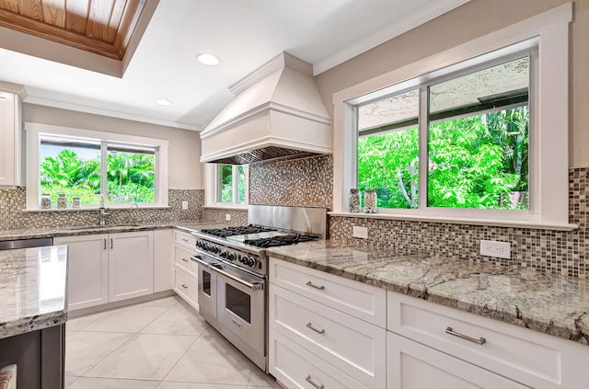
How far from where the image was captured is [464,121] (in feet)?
5.78

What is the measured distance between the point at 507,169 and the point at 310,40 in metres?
1.57

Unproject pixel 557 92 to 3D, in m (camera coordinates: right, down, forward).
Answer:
(1.23, -0.48, 1.29)

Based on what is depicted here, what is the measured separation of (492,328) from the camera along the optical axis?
3.01 ft

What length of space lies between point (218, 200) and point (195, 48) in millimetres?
2395

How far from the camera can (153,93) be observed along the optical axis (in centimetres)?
302

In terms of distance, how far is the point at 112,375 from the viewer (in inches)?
77.5

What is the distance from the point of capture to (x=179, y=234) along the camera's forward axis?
3.34m

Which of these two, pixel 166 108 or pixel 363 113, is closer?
pixel 363 113

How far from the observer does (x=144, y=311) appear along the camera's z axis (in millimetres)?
3062

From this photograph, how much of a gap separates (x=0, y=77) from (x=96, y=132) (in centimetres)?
95

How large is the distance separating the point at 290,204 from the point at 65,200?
2691mm

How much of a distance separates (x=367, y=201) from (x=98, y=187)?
11.0ft

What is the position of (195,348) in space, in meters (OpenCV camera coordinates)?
(-0.83, 1.29, 2.32)

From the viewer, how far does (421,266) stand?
1424 mm

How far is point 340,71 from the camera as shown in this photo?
7.51ft

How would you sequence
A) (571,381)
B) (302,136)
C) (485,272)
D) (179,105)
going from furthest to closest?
(179,105) → (302,136) → (485,272) → (571,381)

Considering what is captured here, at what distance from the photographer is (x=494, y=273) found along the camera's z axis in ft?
4.26

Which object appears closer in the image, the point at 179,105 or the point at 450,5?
the point at 450,5

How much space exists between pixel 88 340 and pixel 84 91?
2490 mm

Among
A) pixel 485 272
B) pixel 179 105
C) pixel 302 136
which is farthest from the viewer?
pixel 179 105

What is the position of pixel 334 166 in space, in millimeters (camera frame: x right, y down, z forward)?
(332, -229, 2297)

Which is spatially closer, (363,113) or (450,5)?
(450,5)
